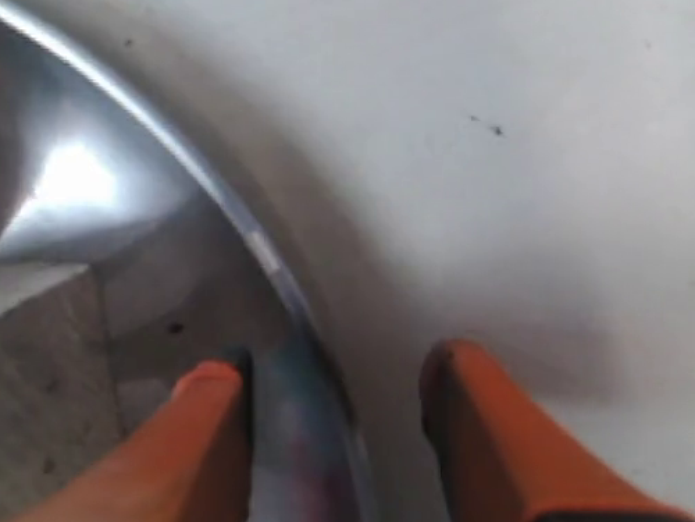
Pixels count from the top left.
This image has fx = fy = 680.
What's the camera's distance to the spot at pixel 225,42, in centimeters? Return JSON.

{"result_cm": 13.7}

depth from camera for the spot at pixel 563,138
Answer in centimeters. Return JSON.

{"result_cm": 12.7}

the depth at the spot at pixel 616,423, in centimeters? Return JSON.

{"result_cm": 14.1}

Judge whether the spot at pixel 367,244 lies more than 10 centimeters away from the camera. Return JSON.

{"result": true}

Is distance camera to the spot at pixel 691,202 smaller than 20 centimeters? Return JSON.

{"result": true}

